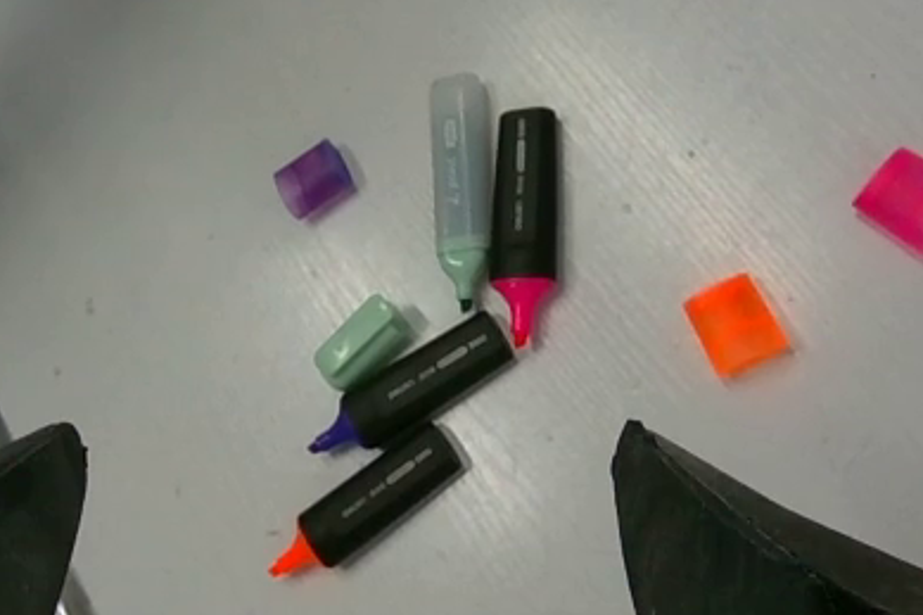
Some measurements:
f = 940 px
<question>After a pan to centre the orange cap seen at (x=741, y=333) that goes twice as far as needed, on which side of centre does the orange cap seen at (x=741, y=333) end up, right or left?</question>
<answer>Left</answer>
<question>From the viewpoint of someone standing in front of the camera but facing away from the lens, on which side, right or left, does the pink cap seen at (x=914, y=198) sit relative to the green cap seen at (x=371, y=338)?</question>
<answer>Right</answer>
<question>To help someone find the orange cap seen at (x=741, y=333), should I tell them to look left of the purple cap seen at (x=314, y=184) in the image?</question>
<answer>No</answer>
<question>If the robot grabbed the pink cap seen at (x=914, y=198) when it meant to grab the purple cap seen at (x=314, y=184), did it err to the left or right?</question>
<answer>Right</answer>
